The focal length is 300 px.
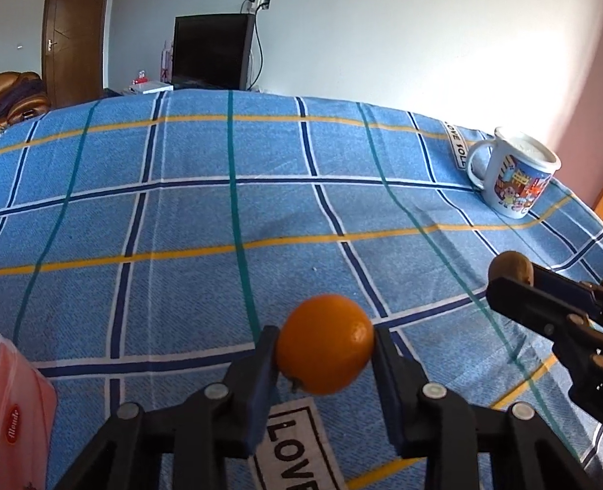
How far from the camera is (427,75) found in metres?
0.938

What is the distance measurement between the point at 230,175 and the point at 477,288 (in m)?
0.227

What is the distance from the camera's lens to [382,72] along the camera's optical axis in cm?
104.7

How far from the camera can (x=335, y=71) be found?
117.6 cm

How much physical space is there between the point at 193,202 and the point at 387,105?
1.112 metres

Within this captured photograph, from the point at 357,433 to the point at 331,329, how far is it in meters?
0.064

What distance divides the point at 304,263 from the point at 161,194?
13.4 centimetres

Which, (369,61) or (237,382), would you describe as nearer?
(237,382)

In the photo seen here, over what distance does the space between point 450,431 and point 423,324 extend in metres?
0.125

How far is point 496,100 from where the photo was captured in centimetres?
80.9

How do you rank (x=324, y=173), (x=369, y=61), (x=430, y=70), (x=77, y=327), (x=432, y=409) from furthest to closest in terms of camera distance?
(x=369, y=61), (x=430, y=70), (x=324, y=173), (x=77, y=327), (x=432, y=409)

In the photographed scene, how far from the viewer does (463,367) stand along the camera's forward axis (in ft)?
0.493

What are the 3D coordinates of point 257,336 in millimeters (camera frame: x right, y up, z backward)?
(-24, -48, -154)

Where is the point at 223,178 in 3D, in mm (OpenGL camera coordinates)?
(-69, 58, -255)

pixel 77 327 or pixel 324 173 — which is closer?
pixel 77 327

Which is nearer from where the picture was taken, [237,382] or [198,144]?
[237,382]

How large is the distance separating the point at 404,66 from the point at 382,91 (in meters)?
0.149

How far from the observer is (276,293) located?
18.0cm

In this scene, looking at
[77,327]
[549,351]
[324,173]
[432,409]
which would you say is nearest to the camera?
[432,409]

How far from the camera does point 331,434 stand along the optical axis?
0.119 metres

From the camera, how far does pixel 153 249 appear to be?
0.619 ft

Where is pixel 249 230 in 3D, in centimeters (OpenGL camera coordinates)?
(-3.8, 1.1, -22.1)

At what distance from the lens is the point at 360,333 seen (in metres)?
0.103
